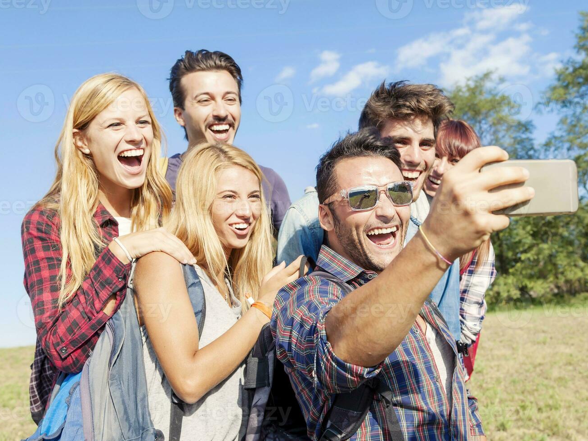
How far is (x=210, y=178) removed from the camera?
300 cm

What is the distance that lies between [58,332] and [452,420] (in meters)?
1.85

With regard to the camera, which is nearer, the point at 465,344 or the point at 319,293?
the point at 319,293

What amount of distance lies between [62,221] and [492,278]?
9.74 ft

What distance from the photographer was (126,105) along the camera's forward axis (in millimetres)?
3106

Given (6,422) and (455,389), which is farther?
(6,422)

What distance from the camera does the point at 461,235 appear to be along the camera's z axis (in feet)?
4.05

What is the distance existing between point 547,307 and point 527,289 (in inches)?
154

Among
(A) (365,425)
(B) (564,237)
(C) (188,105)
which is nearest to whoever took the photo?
(A) (365,425)

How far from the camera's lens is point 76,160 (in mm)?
3017

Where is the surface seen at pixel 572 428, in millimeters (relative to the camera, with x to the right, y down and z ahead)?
(3350, 2498, 5917)

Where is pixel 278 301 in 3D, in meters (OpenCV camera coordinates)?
(-0.07, 0.36, 2.21)

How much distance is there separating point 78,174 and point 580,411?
672 centimetres

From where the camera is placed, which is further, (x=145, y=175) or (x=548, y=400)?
(x=548, y=400)

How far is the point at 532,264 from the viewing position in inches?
999

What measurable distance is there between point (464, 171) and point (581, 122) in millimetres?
27525

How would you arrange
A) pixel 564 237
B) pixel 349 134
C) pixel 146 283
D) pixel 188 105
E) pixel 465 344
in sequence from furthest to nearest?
pixel 564 237, pixel 188 105, pixel 465 344, pixel 349 134, pixel 146 283

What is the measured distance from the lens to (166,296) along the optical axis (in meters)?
2.36

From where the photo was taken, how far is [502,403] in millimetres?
6997

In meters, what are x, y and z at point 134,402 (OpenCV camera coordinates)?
(-0.72, 0.83, 2.28)

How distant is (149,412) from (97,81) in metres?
1.97

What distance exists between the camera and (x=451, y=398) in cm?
209

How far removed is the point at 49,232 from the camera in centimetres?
271
